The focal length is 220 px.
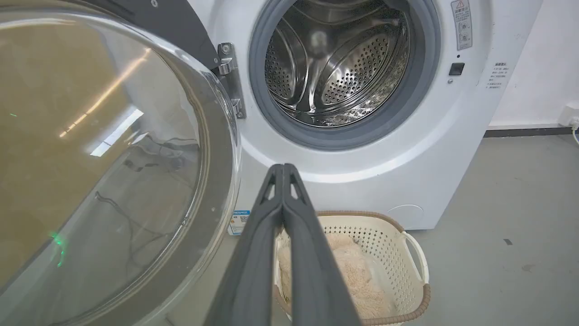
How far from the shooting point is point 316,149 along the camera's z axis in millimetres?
499

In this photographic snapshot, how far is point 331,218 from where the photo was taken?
566 mm

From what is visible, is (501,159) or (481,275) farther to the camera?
(501,159)

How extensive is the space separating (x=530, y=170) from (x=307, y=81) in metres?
0.959

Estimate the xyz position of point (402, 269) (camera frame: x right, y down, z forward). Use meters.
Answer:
(0.258, 0.251, 0.484)

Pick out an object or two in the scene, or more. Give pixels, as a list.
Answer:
- door [104,158]

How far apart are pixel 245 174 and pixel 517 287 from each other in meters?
0.727

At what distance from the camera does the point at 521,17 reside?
0.321m

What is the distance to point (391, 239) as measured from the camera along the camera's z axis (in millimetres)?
531

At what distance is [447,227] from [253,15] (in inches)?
30.51

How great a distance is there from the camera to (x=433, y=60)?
14.93 inches

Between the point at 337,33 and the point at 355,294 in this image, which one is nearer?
the point at 355,294

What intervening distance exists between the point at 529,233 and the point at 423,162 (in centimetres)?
49.5

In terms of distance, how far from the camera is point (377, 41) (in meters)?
0.647

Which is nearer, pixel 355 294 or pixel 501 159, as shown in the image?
pixel 355 294

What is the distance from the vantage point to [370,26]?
63.1cm

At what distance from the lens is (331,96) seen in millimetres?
774

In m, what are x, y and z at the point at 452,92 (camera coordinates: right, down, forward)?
(0.317, -0.124, 0.413)
